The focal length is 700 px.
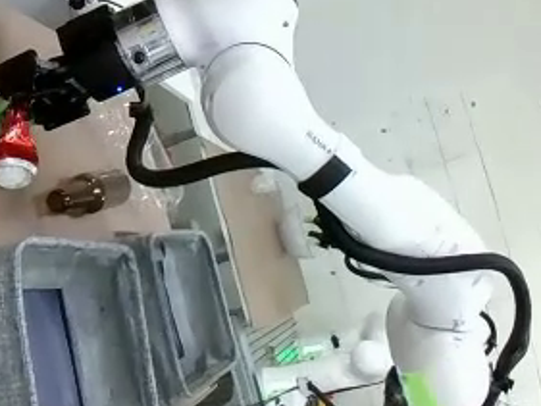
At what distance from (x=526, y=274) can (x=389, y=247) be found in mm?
3063

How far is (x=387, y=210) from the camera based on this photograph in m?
0.654

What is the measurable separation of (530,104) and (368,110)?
0.862 meters

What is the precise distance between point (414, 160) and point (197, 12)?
9.934 feet

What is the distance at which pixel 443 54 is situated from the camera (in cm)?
356.6

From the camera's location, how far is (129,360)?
762 mm

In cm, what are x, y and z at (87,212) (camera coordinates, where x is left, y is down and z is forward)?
(23.2, 1.2, 86.9)

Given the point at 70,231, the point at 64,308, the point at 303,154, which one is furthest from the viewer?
the point at 70,231

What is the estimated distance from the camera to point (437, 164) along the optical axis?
3.564 m

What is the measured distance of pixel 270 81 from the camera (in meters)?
0.640

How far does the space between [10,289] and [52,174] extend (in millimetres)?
374

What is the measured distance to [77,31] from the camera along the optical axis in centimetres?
69.6

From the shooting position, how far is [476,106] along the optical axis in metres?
3.528

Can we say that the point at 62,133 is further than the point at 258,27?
Yes

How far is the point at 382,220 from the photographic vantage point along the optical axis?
0.654 m

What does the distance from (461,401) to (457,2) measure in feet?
10.511

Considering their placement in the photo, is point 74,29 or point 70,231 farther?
point 70,231

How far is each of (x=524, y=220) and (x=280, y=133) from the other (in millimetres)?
3120

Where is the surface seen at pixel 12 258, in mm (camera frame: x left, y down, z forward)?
(193, 42, 497)

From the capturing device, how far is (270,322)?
226.0 centimetres

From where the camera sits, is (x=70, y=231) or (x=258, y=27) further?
(x=70, y=231)

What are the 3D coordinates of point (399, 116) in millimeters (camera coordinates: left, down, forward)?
(-681, -452, 3610)

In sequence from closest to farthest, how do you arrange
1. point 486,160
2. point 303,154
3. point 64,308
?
point 303,154 → point 64,308 → point 486,160
